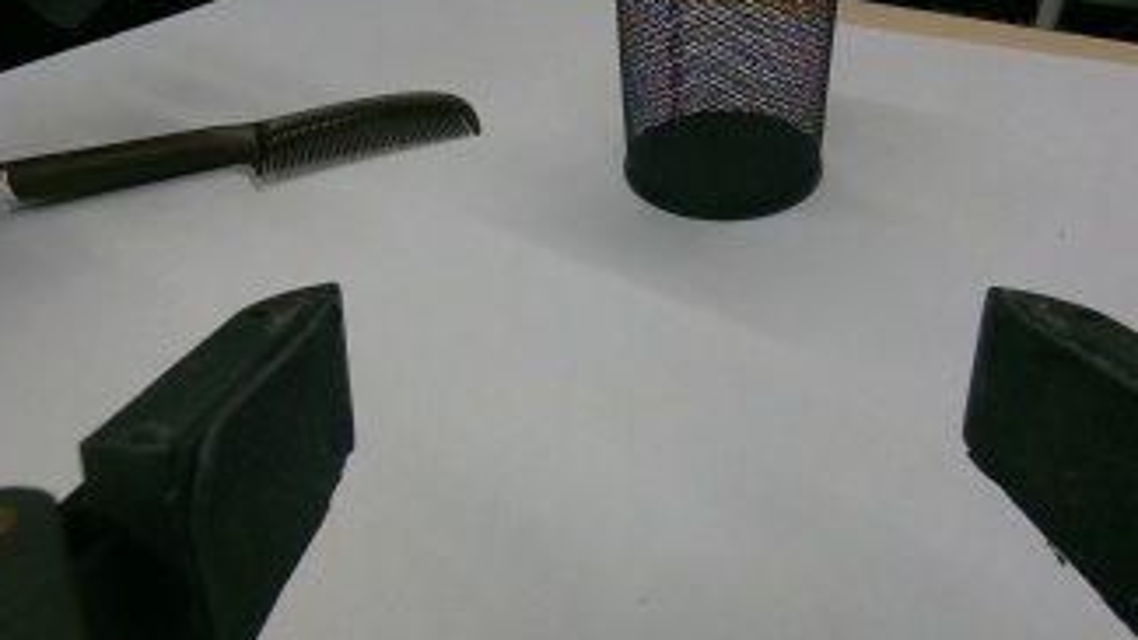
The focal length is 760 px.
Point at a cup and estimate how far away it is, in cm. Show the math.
Pixel: (744, 78)
Edges: (620, 67), (833, 50)
Size in the image = √((833 − 620)² + (67 − 50)²) = 214 px
True size ≈ 7.6 cm
Distance = focal length × true size / size in the image = 760 × 7.6 / 214 = 27.0 cm
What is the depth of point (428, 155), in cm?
35.5
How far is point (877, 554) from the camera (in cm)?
18.4
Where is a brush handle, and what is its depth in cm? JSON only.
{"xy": [82, 173], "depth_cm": 33.9}
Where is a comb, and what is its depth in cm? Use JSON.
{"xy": [358, 127], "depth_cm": 36.8}
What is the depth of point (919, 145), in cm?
33.0
